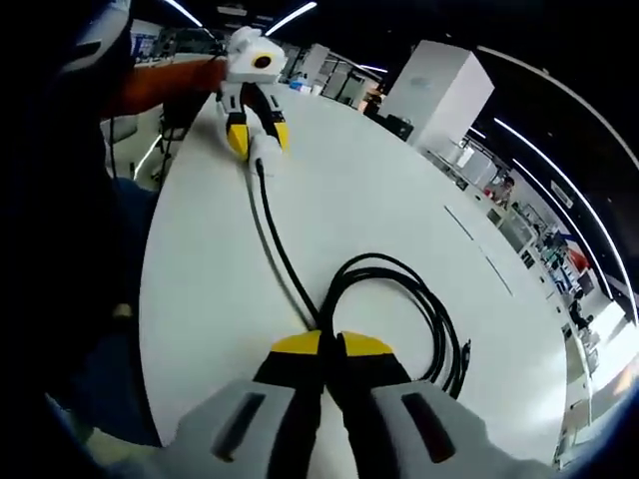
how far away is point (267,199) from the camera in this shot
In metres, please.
about 0.208 metres

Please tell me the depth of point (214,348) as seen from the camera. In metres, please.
about 0.094 metres

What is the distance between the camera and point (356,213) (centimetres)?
about 26.4 centimetres

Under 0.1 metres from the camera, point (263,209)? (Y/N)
N

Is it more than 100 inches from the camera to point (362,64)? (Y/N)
Y

